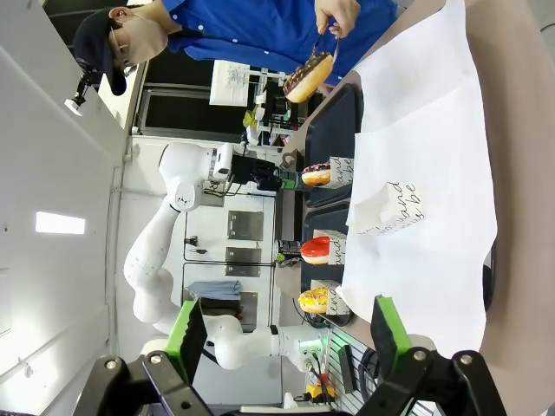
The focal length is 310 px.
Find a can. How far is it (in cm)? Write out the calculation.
Location: (286, 250)
Endpoints: (287, 240), (287, 265)
Apparent span = 265 - 240 = 25 px
Actual span ≈ 8.5 cm
Distance from the camera = focal length * actual span / apparent span = 310 * 8.5 / 25 = 105.4 cm
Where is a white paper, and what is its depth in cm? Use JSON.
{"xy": [422, 136], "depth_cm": 39.7}
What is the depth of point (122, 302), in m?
4.284
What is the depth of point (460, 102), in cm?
32.1
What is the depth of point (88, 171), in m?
3.551
